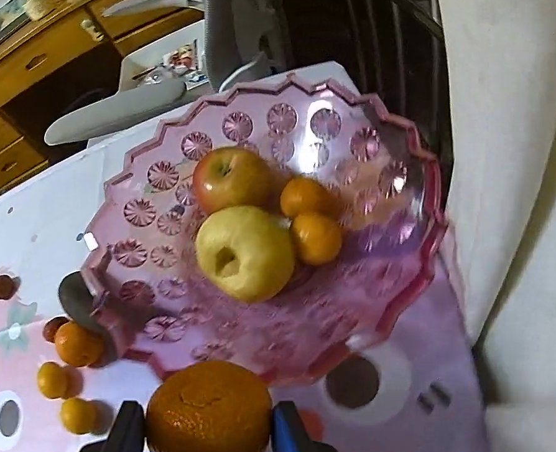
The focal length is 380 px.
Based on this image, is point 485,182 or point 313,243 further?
point 313,243

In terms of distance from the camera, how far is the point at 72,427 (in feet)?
0.810

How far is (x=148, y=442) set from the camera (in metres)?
0.100

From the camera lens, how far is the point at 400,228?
262 millimetres

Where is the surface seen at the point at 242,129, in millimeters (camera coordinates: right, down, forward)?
(-31, -93, 359)

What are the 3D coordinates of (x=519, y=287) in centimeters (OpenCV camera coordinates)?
(13.9, 2.6, 18.4)

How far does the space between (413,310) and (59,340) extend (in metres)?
0.292

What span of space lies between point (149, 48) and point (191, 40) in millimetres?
111

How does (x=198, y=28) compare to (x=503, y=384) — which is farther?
(x=198, y=28)

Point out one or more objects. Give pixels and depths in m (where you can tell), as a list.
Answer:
- orange [209,421]: 0.099 m
- pink glass bowl [404,256]

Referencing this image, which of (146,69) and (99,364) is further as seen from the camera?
(146,69)

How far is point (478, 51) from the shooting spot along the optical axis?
0.102 meters

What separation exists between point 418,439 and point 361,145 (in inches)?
9.00

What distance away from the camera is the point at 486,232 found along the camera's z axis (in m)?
0.165

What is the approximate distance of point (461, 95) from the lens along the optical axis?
0.134 m

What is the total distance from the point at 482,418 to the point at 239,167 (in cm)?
26.1

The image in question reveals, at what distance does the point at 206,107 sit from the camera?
0.354 m

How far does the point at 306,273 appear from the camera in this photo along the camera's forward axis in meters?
0.299
